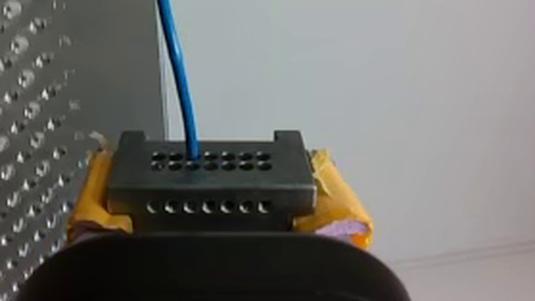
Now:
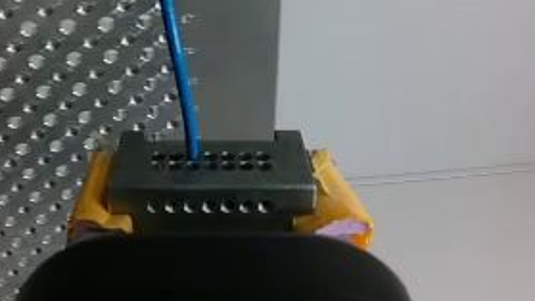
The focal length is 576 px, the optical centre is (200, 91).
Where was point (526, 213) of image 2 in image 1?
out of view
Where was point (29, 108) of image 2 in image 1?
out of view
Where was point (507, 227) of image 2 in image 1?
out of view
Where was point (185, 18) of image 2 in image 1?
hidden
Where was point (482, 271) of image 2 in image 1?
out of view
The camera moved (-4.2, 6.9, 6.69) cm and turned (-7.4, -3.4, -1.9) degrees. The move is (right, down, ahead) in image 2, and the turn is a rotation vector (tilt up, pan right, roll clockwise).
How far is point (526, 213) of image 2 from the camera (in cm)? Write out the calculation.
Match in image 1: out of view, so can't triangulate
Depth ≈ 64.0 cm
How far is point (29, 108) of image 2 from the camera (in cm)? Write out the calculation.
Match in image 1: out of view, so can't triangulate
Depth ≈ 33.1 cm
